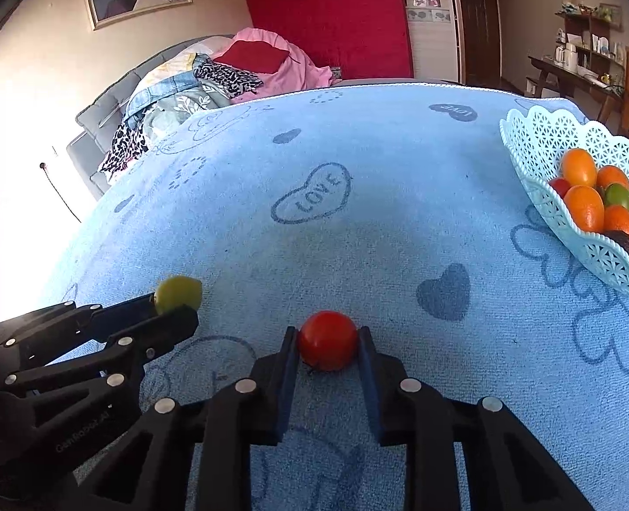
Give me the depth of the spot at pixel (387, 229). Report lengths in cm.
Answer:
About 17.0 cm
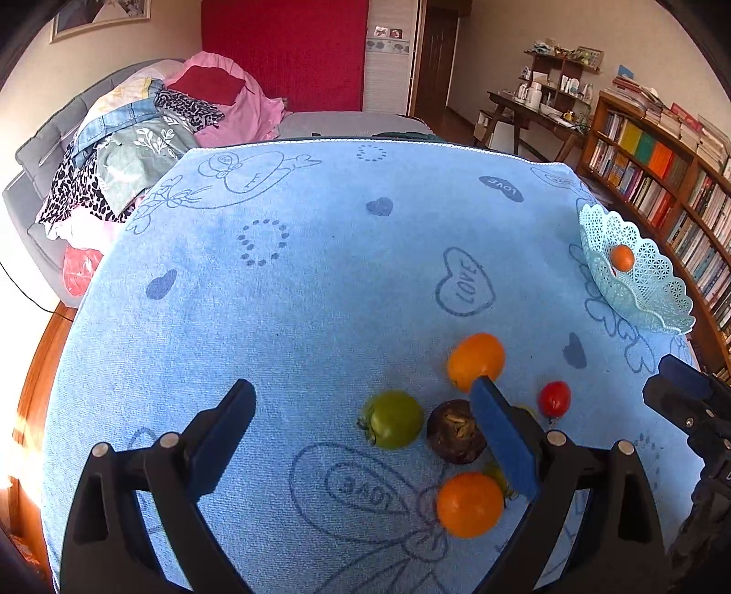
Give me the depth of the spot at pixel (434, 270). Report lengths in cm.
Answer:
About 24.5 cm
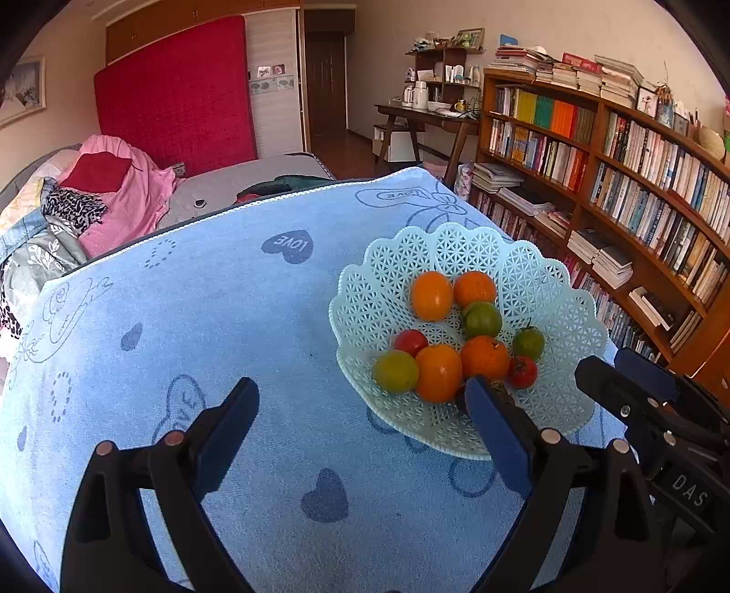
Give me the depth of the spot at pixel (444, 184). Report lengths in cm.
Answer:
About 163.9 cm
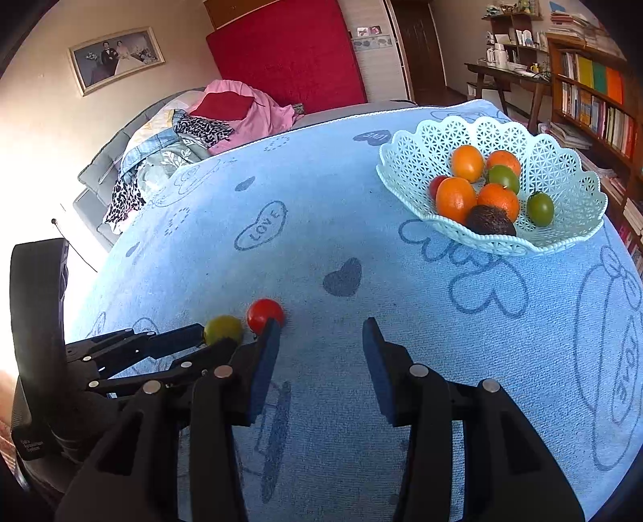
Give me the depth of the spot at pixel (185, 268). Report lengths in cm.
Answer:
About 26.5 cm
